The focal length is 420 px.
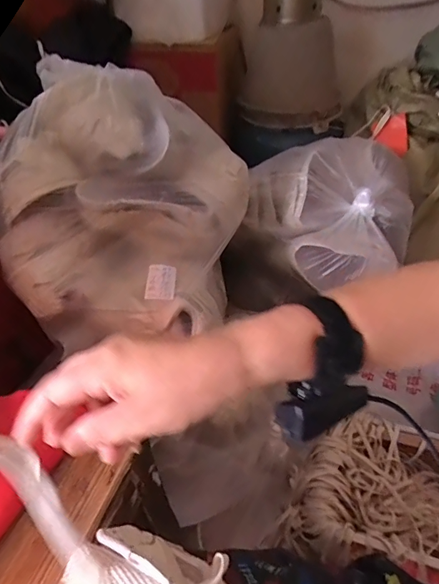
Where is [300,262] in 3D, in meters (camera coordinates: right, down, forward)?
(0.140, -0.049, 0.723)

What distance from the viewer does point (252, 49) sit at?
3.828ft

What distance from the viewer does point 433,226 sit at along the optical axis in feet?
3.102

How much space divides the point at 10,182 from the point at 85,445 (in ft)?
1.329

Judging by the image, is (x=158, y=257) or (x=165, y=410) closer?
(x=165, y=410)

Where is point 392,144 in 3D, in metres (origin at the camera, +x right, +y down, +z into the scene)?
(0.398, -0.338, 0.975)

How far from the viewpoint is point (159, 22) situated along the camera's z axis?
93.0cm

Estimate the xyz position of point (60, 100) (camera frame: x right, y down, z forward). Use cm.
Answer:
(-20.8, -24.9, 56.6)

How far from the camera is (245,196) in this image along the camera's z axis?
2.215ft

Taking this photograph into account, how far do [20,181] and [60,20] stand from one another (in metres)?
0.633

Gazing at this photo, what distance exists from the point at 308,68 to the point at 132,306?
0.795m

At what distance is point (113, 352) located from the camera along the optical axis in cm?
26.0

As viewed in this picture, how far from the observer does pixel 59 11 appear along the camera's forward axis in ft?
3.131

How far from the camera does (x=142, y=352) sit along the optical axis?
10.05 inches

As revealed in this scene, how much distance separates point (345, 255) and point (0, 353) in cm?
66.7

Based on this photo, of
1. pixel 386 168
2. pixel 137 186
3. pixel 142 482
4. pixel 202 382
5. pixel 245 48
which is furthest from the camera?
pixel 245 48

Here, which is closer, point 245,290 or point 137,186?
point 137,186

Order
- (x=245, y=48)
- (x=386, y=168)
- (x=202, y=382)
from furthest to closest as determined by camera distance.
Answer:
(x=245, y=48) > (x=386, y=168) > (x=202, y=382)

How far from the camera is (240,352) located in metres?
0.258

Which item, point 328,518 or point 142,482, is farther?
point 328,518

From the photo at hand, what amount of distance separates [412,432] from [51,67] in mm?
834

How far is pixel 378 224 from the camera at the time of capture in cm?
77.3

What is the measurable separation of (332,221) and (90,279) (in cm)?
44.2
